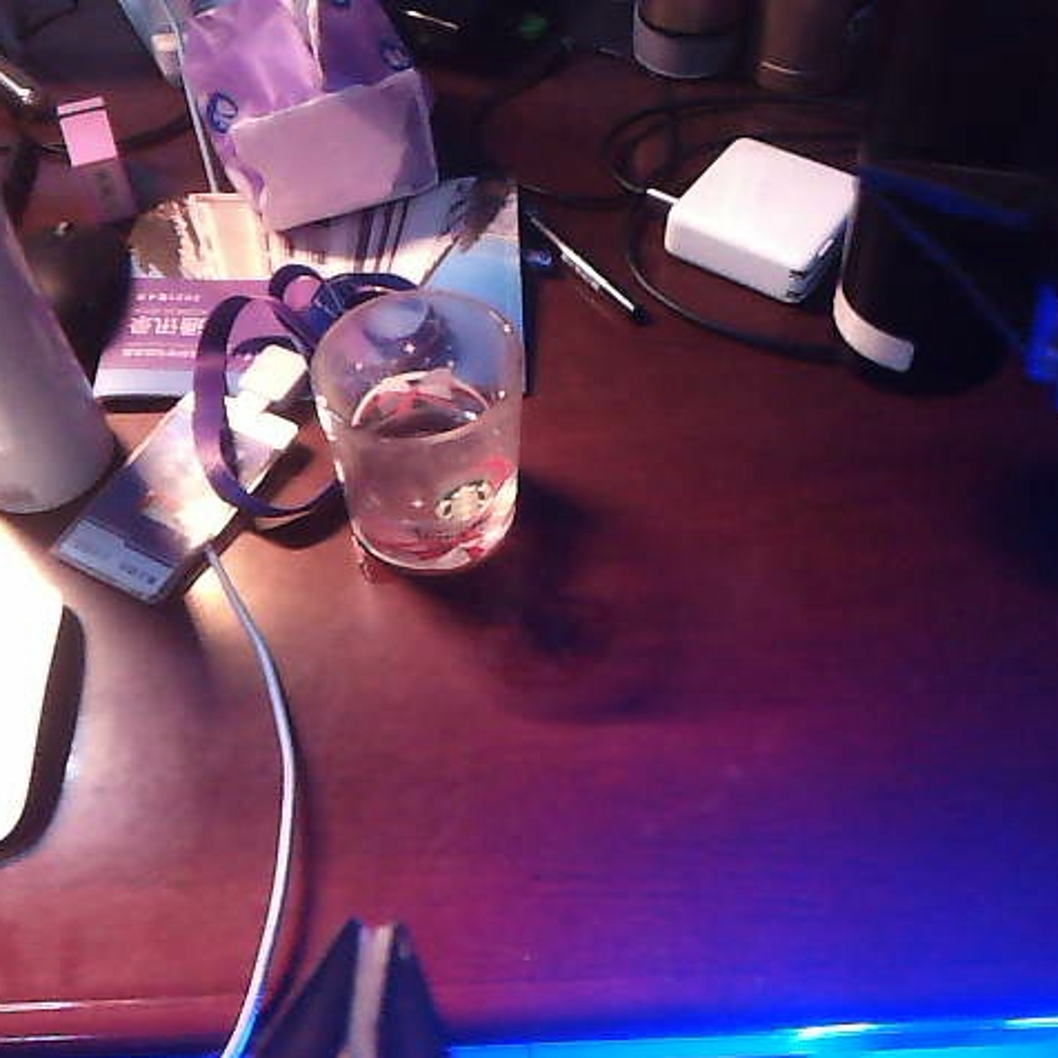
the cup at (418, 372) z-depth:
15.0 inches.
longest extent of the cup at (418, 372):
4.4 inches.
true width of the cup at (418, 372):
2.8 inches.
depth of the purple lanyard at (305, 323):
19.2 inches.
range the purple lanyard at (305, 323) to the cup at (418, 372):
5.1 inches.
